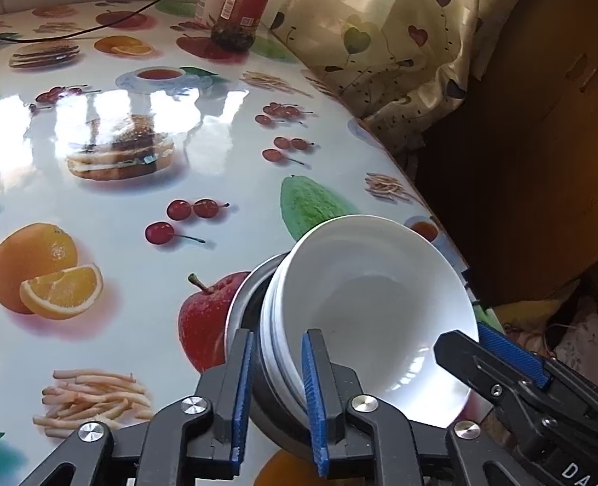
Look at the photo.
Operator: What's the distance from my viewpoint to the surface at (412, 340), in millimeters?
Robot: 169
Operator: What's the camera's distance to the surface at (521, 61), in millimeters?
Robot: 705
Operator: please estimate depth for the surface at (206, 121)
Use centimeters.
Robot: 30.2
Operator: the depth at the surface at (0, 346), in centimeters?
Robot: 12.7
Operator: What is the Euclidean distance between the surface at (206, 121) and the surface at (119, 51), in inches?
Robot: 7.0
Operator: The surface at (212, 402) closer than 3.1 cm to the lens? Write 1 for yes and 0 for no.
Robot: 0
